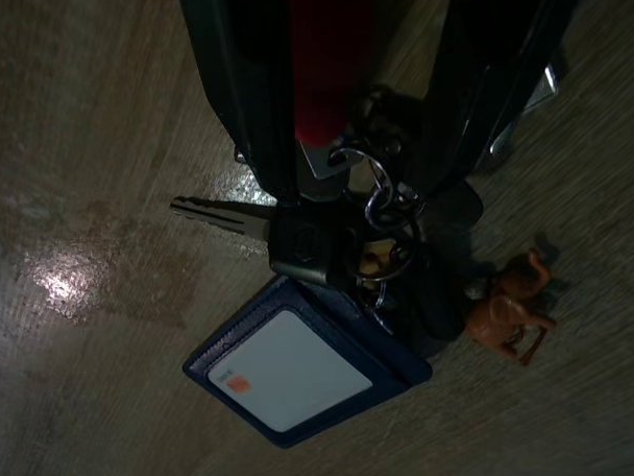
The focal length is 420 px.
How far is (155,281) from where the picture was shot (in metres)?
0.178

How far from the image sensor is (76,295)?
0.194 metres

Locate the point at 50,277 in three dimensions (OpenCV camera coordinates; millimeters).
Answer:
(-125, 18, 191)

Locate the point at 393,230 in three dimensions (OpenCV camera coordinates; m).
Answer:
(0.025, -0.002, 0.133)

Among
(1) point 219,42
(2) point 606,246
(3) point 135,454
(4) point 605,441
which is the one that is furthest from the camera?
(3) point 135,454

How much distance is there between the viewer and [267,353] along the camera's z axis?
0.172 m

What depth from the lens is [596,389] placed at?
157 millimetres

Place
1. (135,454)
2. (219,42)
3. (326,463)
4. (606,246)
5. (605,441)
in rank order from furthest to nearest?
(135,454) > (326,463) > (605,441) > (606,246) > (219,42)

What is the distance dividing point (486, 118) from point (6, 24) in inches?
5.90

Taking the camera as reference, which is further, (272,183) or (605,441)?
(605,441)

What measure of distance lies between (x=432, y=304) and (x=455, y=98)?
0.269 ft

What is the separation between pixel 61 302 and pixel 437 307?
17.7 cm

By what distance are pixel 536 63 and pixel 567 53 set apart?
0.180 ft

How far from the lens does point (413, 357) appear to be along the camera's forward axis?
0.154 metres

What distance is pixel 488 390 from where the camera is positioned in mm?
170

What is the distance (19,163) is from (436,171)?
0.524 feet

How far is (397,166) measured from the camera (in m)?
0.122

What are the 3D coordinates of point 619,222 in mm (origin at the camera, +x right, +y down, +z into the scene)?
(93, -5, 124)

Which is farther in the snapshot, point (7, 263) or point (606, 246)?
point (7, 263)

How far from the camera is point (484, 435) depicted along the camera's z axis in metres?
0.184

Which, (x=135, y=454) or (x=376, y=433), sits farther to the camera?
(x=135, y=454)

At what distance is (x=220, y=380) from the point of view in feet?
0.626

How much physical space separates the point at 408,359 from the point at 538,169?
81mm
